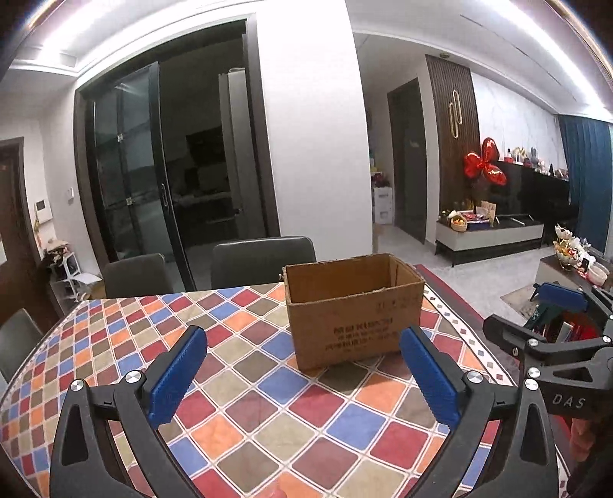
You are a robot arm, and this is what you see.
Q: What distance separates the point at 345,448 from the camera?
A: 0.25 m.
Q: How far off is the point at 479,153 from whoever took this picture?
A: Depth: 1.92 m.
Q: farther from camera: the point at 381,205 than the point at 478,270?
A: Yes.
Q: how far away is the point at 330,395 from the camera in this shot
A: Roughly 0.34 m from the viewpoint.
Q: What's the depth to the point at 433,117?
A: Depth: 1.87 m.
